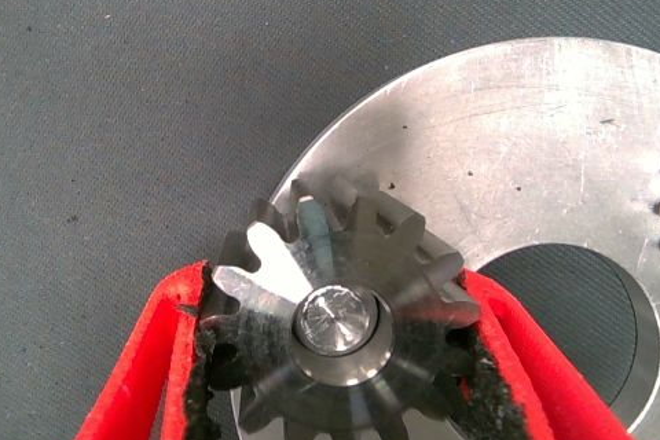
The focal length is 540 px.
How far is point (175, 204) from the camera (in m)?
0.121
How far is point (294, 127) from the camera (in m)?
0.120
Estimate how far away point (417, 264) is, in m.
0.079
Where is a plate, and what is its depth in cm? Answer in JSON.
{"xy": [517, 134], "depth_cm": 10.9}
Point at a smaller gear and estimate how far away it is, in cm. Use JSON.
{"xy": [338, 345], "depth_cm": 7.8}
